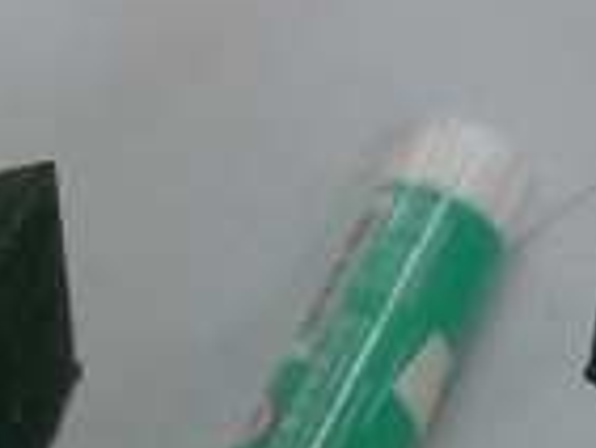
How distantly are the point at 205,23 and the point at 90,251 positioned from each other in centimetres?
5.6

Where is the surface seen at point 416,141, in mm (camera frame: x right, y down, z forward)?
(20, -13, 157)

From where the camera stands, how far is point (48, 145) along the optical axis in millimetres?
182

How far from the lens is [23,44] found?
193 mm

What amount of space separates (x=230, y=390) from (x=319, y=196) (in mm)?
42

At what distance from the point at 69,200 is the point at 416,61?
7.5 centimetres

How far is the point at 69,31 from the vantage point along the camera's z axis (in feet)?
0.640

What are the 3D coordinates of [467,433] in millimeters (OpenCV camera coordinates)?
(29, 36, 155)

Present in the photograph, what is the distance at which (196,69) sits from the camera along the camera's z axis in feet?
0.624

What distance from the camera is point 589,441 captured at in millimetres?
154

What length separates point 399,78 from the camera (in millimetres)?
189

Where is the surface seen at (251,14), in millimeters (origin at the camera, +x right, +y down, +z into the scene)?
(-10, -43, 196)

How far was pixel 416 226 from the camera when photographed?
0.147 metres

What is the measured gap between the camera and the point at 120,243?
0.172 meters

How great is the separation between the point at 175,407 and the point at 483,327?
0.057m

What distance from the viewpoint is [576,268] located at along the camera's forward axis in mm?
169

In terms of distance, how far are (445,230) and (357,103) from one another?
0.048 metres

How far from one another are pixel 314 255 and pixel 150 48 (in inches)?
2.28
